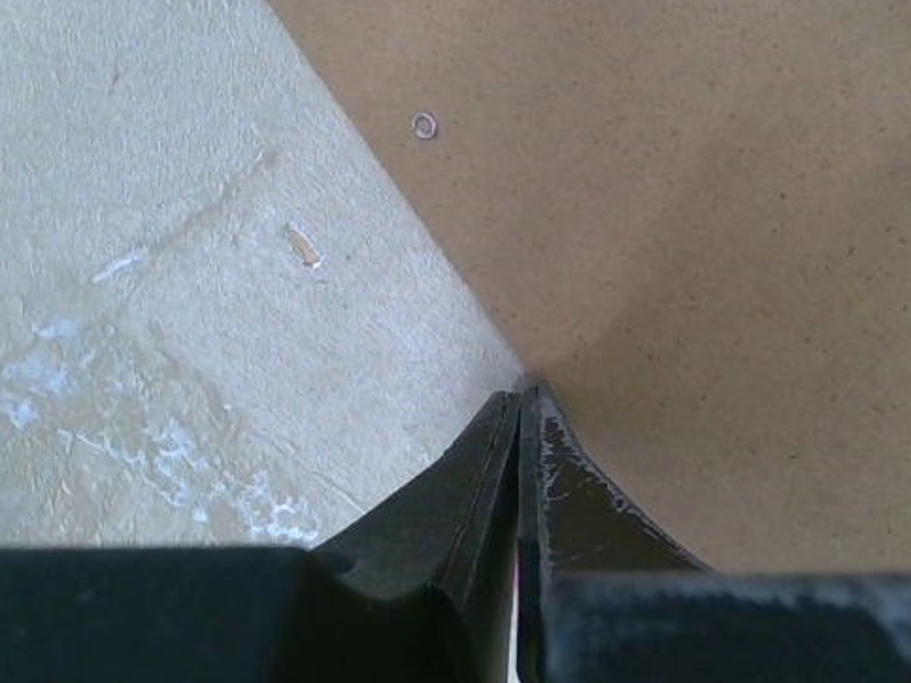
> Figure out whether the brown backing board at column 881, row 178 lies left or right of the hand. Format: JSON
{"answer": "right"}
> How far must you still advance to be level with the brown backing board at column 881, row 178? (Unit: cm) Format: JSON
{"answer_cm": 2.3}
